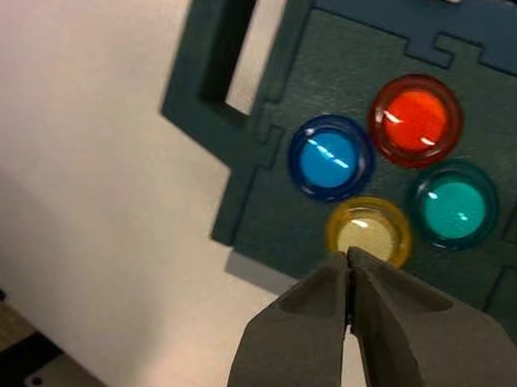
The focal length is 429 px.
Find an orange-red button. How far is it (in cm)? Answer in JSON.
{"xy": [414, 120], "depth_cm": 14.7}
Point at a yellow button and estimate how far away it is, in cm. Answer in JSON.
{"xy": [368, 231], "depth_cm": 15.6}
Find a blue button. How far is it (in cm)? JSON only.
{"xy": [330, 157], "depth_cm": 15.4}
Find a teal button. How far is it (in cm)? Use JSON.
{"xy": [453, 206], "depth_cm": 14.7}
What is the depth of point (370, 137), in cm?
15.7
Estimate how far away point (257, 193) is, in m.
0.171
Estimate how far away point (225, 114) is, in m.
0.176
